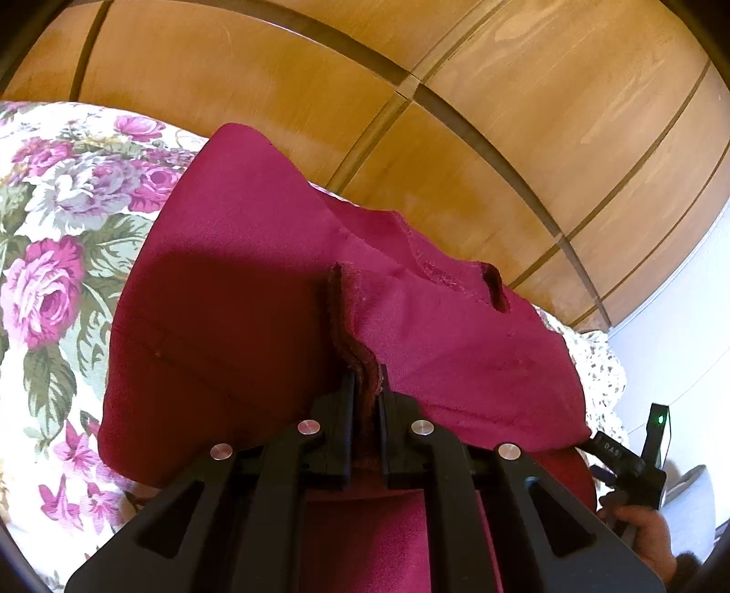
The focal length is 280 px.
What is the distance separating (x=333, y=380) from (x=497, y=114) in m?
0.346

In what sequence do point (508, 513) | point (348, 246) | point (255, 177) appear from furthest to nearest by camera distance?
point (348, 246)
point (255, 177)
point (508, 513)

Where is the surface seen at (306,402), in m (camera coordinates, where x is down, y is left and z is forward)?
(0.037, 0.023, 0.103)

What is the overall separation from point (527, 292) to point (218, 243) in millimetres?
589

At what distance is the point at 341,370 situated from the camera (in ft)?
0.374

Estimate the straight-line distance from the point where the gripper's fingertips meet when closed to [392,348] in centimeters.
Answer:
2.0

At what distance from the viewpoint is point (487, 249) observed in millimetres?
428

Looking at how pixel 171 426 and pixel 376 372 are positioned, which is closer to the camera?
pixel 171 426

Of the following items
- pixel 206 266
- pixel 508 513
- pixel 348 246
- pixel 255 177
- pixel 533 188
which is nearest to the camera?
pixel 508 513

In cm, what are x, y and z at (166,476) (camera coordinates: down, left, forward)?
(5.6, 6.5, 6.3)

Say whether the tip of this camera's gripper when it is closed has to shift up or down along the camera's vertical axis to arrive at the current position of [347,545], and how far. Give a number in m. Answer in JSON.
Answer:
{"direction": "down", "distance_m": 0.059}

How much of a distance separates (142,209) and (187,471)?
0.122 m

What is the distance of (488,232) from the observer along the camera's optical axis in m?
0.401

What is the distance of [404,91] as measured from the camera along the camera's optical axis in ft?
0.765

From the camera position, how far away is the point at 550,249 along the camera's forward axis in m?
0.441

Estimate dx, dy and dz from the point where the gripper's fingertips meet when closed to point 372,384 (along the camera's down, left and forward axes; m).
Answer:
(-0.005, -0.003, -0.027)

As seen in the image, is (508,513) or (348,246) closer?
(508,513)

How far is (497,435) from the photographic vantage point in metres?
0.164

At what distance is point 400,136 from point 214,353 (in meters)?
0.296

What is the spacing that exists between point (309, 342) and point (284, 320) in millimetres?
14

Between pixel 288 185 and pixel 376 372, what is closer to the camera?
pixel 376 372

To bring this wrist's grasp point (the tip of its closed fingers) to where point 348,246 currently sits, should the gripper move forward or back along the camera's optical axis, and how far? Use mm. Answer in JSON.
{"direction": "forward", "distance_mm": 22}

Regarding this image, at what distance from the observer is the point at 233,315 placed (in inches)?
3.89

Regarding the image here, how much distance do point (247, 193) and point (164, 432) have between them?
0.107m

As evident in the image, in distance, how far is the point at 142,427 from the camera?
6.5 centimetres

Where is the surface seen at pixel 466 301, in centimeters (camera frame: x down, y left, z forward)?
(-0.3, -7.4, 19.6)

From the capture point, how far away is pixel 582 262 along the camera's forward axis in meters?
0.478
